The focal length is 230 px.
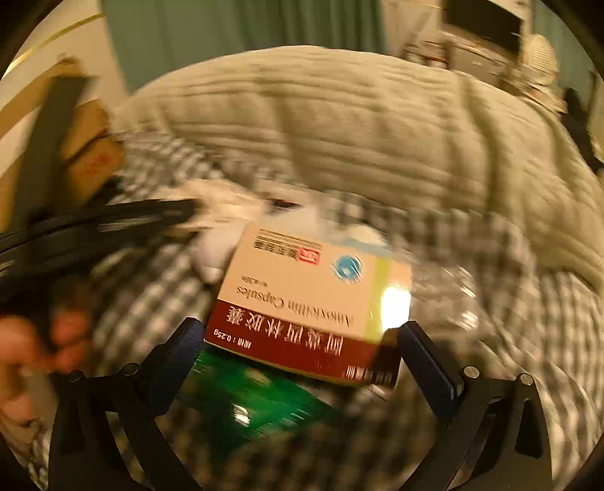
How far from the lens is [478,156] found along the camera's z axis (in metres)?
0.14

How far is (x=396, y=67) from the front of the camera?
17.3 cm

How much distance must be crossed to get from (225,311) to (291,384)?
0.06 meters

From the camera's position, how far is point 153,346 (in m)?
0.13

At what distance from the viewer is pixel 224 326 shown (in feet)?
0.34

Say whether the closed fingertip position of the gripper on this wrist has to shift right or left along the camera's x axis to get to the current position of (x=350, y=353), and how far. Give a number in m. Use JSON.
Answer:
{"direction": "right", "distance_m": 0.022}

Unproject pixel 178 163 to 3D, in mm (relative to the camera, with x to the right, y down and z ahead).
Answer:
(-131, -95, 210)

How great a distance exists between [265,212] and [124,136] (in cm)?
27.1

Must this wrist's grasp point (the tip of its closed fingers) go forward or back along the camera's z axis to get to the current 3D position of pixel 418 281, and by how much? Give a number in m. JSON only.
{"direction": "forward", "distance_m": 0.030}

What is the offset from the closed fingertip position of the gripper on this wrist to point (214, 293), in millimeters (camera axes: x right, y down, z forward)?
(-69, -5, 42)

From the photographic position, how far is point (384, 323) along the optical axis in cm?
11.0

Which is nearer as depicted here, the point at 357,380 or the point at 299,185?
the point at 357,380

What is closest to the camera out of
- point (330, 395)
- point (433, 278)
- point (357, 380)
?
point (357, 380)

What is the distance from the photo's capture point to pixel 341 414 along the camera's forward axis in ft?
0.37

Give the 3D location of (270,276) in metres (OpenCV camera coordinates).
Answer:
(-0.016, 0.012, 0.119)

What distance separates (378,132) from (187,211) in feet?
0.56

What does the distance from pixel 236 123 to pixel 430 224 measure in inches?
8.14

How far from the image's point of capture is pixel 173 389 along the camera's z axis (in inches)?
2.58

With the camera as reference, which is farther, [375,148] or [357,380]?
[375,148]

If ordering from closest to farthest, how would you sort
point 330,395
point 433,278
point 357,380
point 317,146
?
point 357,380, point 330,395, point 433,278, point 317,146

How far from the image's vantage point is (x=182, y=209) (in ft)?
0.55

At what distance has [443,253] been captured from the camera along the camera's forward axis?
6.43 inches

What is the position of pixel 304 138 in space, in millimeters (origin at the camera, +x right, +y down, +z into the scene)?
(3, -102, 190)

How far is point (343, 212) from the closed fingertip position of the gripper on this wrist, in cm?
10.6

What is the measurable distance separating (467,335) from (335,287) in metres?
0.09

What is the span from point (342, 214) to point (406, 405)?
15.7cm
